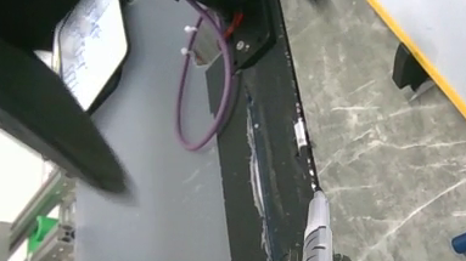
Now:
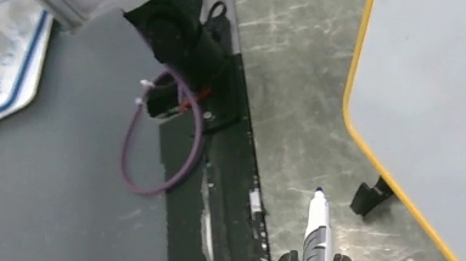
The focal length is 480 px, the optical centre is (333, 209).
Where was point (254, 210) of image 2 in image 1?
[300, 145]
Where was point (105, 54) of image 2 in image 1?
[158, 11]
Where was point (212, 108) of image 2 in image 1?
[245, 36]
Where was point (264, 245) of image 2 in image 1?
[314, 185]
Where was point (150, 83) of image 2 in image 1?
[193, 28]
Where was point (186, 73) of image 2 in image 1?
[211, 3]
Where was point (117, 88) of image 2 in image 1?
[170, 43]
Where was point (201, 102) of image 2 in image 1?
[237, 33]
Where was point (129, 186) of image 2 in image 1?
[188, 145]
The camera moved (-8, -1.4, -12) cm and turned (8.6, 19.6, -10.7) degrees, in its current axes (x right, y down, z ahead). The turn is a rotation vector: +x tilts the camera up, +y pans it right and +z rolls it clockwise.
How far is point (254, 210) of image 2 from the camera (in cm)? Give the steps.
Same point in image 1: (300, 145)
Lens distortion: small
With the camera's turn undone = (300, 145) rotated by (-8.6, -19.6, 10.7) degrees = (133, 194)
Disparity in x = 133 - 254 = -121 px
Pixels from centre = 133 - 333 = -200 px
Depth = (focal length * move right - pixels from centre * move ahead) / disparity = (480 * (-8) - (-200) * (-12)) / (-121) = (-3840 - 2400) / (-121) = -6240 / (-121) = 51.6 cm
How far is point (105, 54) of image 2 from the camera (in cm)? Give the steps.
Same point in image 1: (158, 11)
Lens distortion: small
With the camera's turn undone = (158, 11) rotated by (-8.6, -19.6, 10.7) degrees = (-1, 13)
Disparity in x = -1 - 105 = -106 px
Pixels from centre = -1 - 333 = -334 px
Depth = (focal length * move right - pixels from centre * move ahead) / disparity = (480 * (-8) - (-334) * (-12)) / (-106) = (-3840 - 4008) / (-106) = -7848 / (-106) = 74.0 cm
